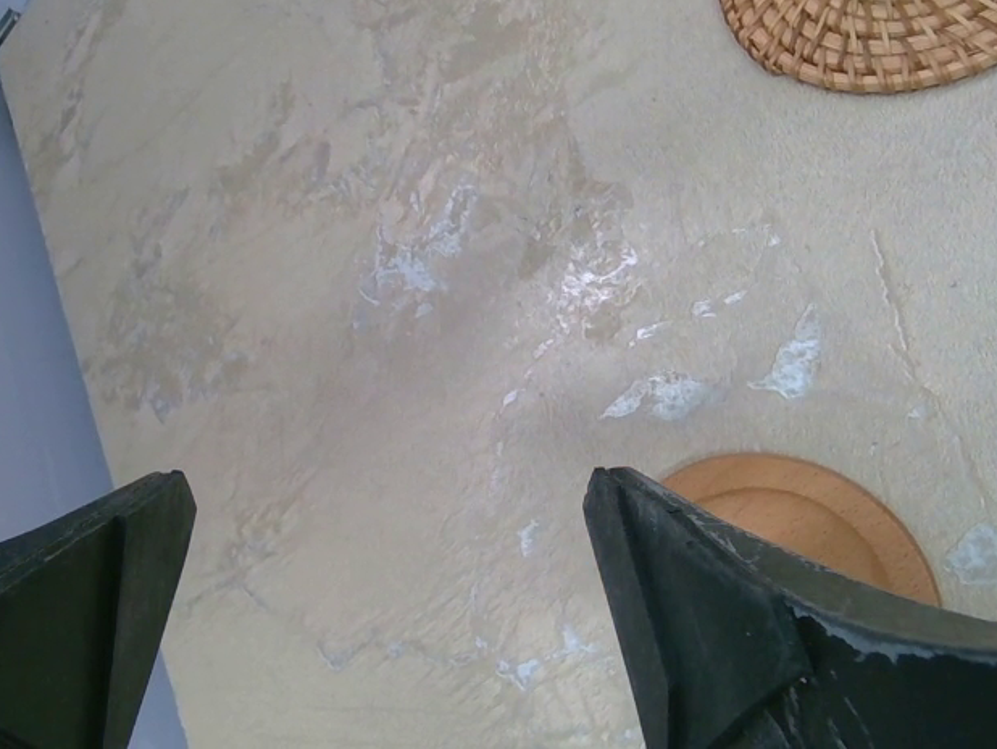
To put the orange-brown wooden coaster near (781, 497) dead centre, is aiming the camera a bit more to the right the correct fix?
Yes
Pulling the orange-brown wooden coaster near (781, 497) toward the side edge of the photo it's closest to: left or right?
Right
